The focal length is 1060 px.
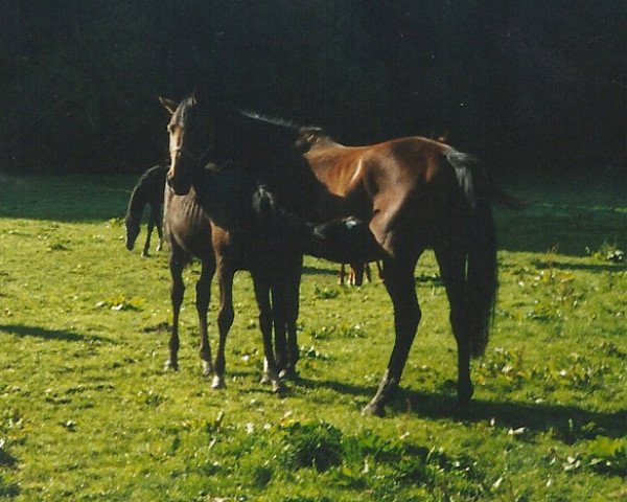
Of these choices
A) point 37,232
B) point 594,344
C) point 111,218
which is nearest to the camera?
point 594,344

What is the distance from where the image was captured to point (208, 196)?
29.7 feet

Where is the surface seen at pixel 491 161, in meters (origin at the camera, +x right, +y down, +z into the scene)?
(6.38, -3.20, 38.09)

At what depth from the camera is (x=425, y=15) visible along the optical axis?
120 ft

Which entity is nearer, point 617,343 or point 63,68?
point 617,343

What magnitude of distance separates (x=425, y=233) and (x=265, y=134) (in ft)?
7.01

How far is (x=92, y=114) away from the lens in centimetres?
3412

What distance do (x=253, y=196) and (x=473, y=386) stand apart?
2464mm

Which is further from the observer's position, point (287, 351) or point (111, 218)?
point (111, 218)

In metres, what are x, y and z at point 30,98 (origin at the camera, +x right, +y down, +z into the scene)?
(-9.17, -4.93, 34.50)

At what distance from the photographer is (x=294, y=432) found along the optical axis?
23.4 ft

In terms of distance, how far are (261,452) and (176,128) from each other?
11.0 feet

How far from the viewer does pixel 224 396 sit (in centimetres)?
876

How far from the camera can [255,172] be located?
383 inches

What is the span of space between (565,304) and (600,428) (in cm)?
477

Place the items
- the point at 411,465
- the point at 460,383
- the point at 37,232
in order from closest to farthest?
the point at 411,465
the point at 460,383
the point at 37,232

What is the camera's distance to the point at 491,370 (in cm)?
955

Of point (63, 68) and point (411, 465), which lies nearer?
point (411, 465)

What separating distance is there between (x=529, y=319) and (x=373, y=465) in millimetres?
5553

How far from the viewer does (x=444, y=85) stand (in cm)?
3662

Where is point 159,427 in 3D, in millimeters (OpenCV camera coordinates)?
(-1119, 1278, 7723)

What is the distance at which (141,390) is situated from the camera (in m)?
8.84

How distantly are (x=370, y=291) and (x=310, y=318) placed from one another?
181 cm
